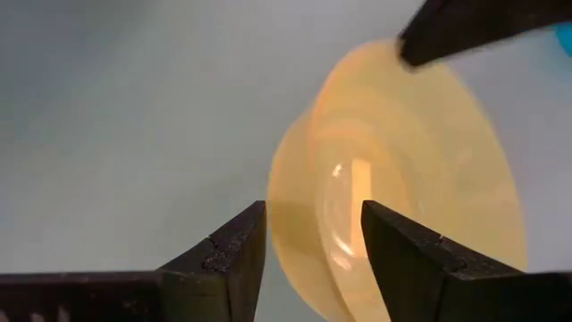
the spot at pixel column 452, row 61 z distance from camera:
11.3in.
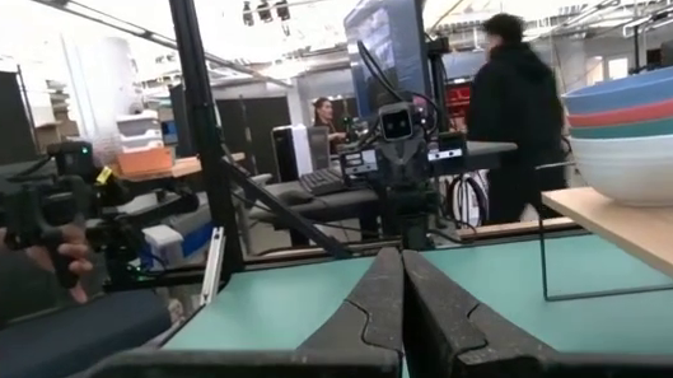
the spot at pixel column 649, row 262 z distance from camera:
11.3in.
